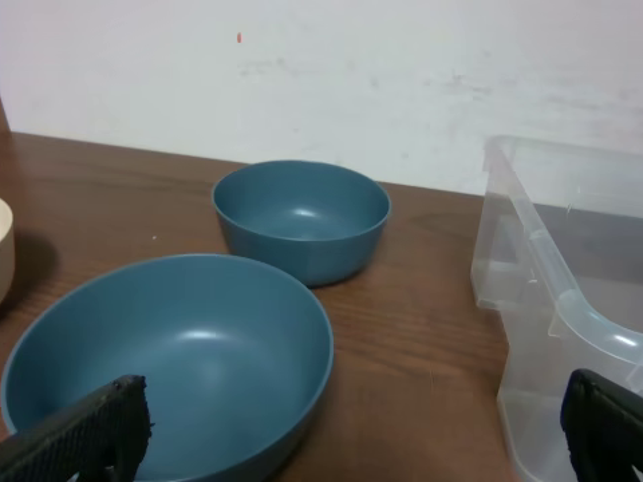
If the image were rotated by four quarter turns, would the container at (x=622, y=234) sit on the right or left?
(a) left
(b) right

b

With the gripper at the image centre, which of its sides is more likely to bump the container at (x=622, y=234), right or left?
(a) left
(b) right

b

